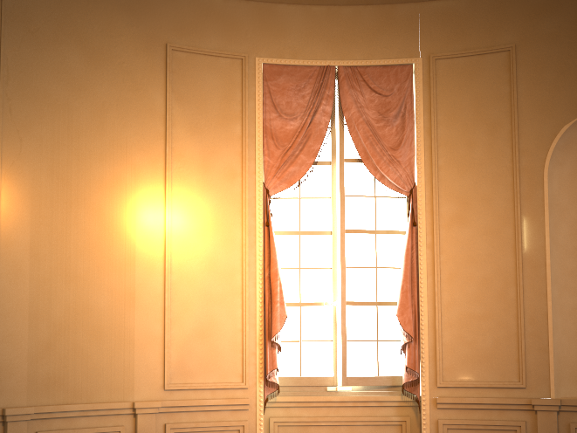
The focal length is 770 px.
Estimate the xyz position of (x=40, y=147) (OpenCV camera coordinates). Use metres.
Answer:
(-1.82, -0.50, 5.71)

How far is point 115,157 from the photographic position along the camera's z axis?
20.0 feet

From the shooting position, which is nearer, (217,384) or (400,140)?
(217,384)

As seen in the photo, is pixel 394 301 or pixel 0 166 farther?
pixel 394 301

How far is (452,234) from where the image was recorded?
6485mm

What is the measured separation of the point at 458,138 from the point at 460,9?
1116 millimetres

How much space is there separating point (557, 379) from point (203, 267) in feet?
9.72

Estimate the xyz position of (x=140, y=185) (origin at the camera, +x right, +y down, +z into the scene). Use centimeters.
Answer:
(-117, -24, 617)

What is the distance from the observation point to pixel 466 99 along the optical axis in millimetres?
6645

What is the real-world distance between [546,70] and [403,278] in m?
2.03

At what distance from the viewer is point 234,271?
6.38 m

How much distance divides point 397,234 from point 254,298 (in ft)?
4.57

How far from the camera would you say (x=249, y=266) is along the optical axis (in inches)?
253

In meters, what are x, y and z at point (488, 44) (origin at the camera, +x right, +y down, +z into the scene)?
(1.67, -1.43, 6.67)

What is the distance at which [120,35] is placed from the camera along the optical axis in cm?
629

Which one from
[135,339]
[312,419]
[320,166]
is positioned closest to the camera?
[135,339]

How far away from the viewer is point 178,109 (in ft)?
21.1

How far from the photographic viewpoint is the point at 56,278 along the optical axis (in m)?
5.64

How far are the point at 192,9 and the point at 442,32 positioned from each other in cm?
212

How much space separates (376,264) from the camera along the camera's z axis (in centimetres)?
669

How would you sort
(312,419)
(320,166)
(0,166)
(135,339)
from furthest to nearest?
(320,166)
(312,419)
(135,339)
(0,166)

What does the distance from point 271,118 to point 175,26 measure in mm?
1081

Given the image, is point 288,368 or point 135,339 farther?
point 288,368
